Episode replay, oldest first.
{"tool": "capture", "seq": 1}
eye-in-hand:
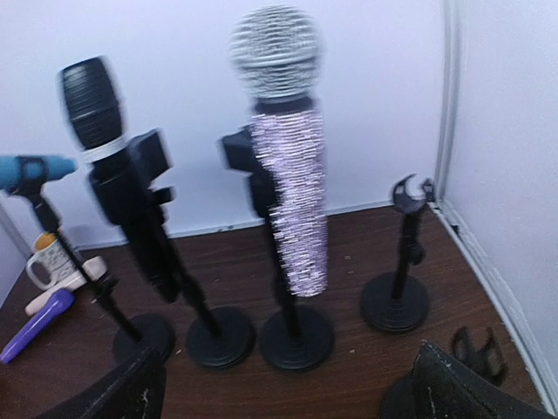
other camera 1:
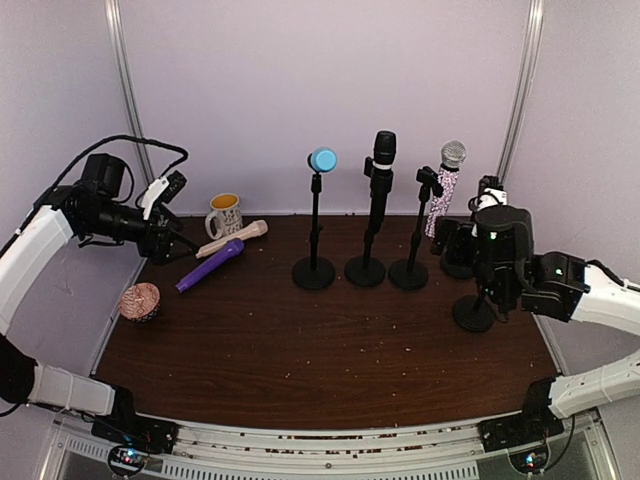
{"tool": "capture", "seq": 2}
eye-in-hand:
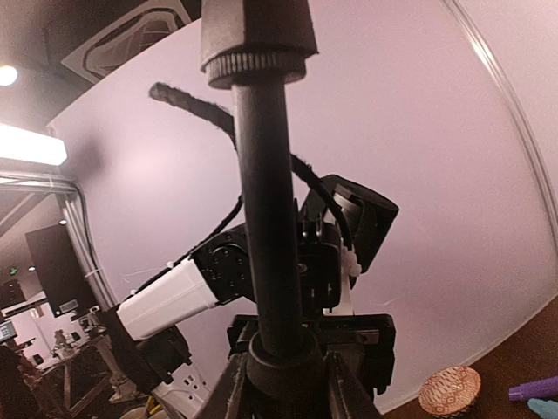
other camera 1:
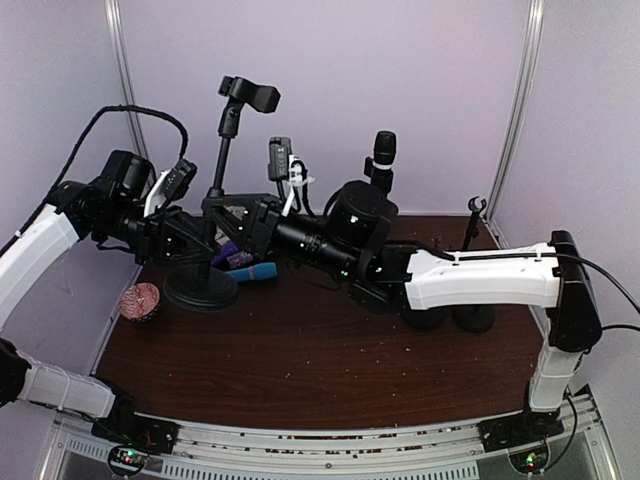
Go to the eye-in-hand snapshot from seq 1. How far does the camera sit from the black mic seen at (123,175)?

I'd say 19.3cm.

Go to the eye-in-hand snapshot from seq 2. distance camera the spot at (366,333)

15.7cm or so.

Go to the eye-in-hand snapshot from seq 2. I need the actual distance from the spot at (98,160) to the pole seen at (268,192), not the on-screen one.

That's roughly 65.5cm.

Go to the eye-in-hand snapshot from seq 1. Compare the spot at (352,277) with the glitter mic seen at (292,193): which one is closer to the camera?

Closer: the glitter mic seen at (292,193)

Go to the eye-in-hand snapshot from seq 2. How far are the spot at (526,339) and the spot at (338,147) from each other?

Roughly 57.3cm in a straight line.

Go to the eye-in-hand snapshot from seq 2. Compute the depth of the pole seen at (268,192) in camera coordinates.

Somewhere near 6.1cm.

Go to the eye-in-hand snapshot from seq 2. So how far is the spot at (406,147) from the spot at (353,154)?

11.2cm

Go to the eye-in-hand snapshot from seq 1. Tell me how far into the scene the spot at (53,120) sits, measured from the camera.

Close to 48.8cm.

